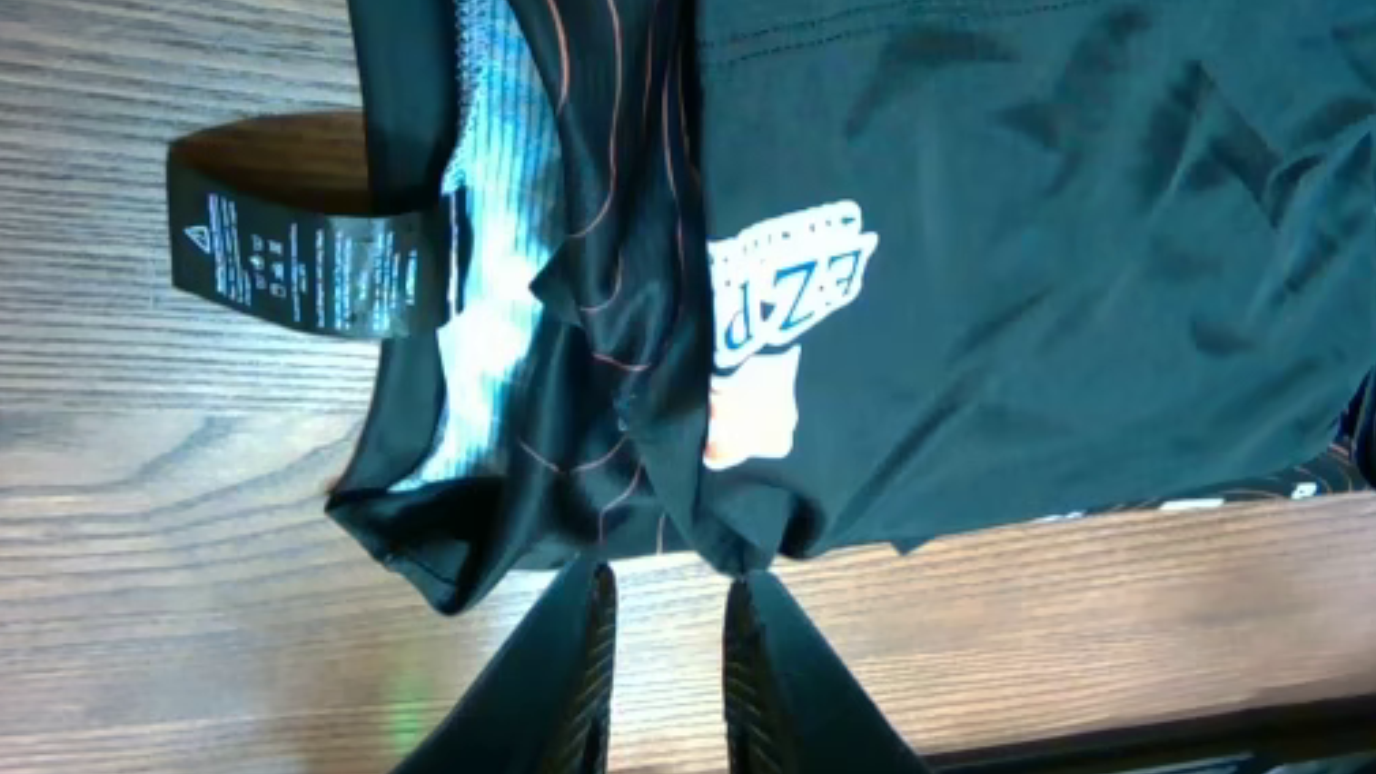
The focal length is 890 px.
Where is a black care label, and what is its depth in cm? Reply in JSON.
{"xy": [341, 276], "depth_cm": 15.6}
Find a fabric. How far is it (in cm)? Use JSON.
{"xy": [1064, 107], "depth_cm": 18.2}
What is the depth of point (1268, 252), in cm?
22.2
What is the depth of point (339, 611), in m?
0.235
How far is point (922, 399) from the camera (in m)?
0.211
